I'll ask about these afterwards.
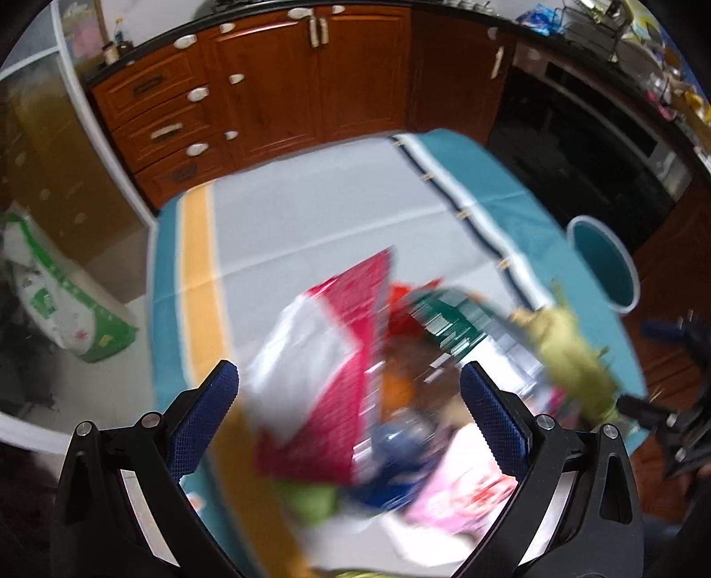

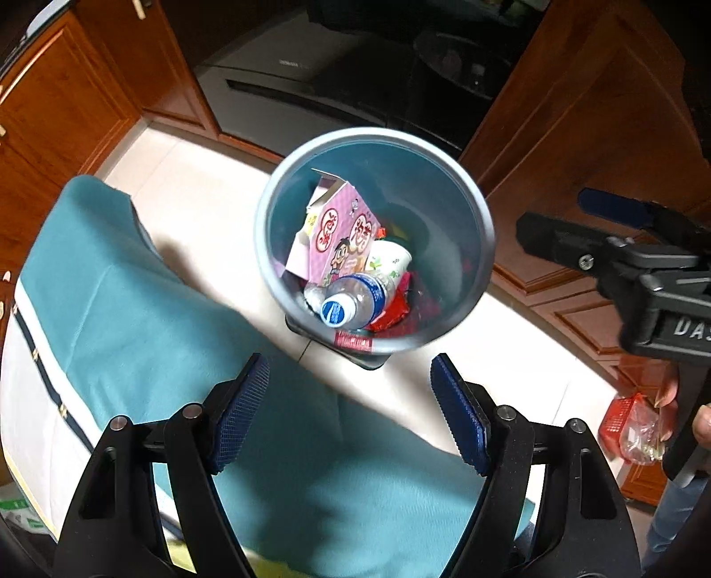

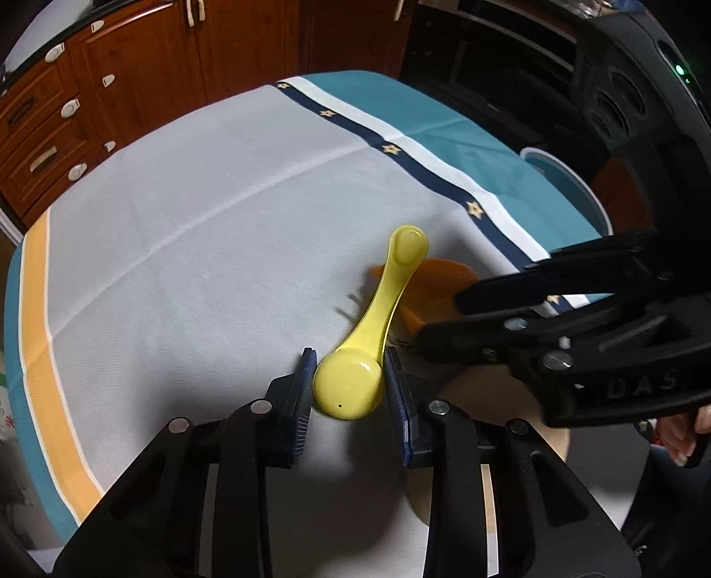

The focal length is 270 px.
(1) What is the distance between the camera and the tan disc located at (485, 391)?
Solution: 10.9 cm.
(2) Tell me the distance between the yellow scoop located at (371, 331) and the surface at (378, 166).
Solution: 14.1 cm.
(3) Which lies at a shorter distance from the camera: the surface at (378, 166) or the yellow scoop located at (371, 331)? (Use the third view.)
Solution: The yellow scoop located at (371, 331).
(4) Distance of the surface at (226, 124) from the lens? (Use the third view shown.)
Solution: 21.7 cm.
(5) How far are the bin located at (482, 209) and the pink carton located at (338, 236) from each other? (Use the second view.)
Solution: 15.8 cm.
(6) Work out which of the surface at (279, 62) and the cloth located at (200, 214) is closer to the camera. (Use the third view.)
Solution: The cloth located at (200, 214).
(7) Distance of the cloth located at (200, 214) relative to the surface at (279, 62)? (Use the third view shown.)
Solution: 104.6 cm.
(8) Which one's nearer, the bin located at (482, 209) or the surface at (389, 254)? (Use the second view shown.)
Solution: The bin located at (482, 209).
